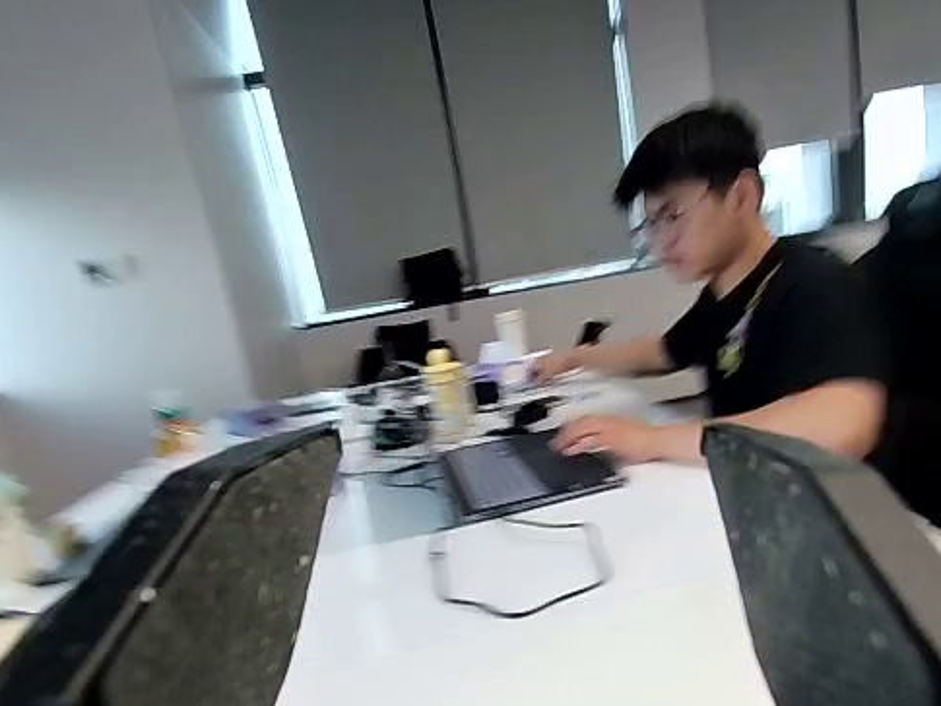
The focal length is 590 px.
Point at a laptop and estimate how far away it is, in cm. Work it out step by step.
Pixel: (517, 474)
Edge pixels: (449, 488), (602, 455)
Size in pixels = √((602 − 449)² + (488 − 455)²) = 157 px
Actual size ≈ 24.0 cm
Distance from the camera = focal length × actual size / size in pixels = 590 × 24.0 / 157 = 90.2 cm
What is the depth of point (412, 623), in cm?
56.0
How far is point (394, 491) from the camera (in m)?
0.94
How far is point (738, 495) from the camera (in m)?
0.09
